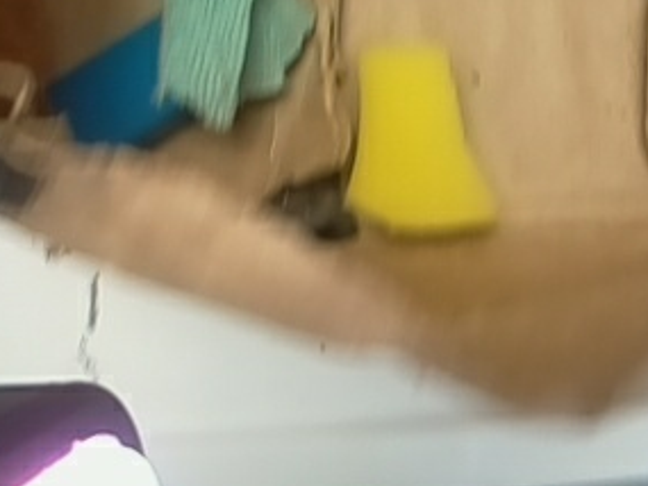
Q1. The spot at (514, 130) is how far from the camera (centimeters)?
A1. approx. 24.7 cm

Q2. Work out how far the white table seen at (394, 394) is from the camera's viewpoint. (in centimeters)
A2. approx. 24.7 cm

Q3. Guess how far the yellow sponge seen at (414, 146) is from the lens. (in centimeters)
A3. approx. 23.1 cm

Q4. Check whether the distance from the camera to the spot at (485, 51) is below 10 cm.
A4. no

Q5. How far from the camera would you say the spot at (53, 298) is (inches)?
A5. approx. 9.9 in

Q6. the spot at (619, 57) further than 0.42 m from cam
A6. no

